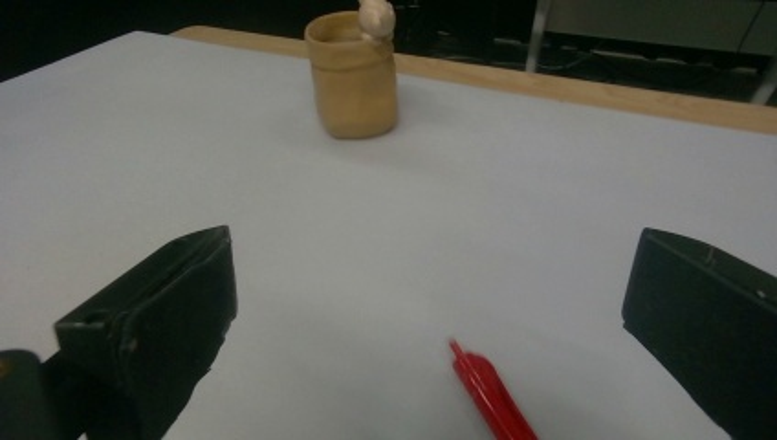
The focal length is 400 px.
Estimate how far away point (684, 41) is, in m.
1.41
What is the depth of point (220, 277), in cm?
7.7
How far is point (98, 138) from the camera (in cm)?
36.2
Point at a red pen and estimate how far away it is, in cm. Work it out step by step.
Position in the image: (490, 389)
Endpoints: (473, 402), (502, 384)
Size in pixels = √((502 − 473)² + (402 − 384)²) = 34 px
Physical size ≈ 1.5 cm
Depth = focal length × physical size / size in pixels = 400 × 1.5 / 34 = 17.6 cm
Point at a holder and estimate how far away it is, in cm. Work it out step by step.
Position in the image: (354, 83)
Endpoints: (314, 82), (395, 68)
Size in pixels = √((395 − 314)² + (82 − 68)²) = 82 px
Physical size ≈ 6.5 cm
Depth = focal length × physical size / size in pixels = 400 × 6.5 / 82 = 31.7 cm
